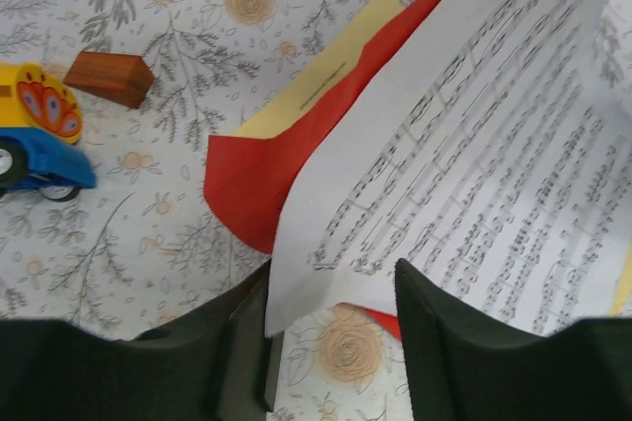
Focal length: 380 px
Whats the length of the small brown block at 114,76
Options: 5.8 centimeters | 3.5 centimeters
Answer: 5.8 centimeters
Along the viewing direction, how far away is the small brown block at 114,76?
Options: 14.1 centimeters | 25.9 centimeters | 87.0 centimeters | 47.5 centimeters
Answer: 25.9 centimeters
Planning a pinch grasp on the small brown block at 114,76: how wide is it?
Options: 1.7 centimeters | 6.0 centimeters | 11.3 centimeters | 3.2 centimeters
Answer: 3.2 centimeters
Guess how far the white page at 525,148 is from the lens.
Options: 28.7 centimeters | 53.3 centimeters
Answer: 28.7 centimeters
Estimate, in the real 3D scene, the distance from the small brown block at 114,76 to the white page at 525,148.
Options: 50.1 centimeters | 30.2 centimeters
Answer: 30.2 centimeters
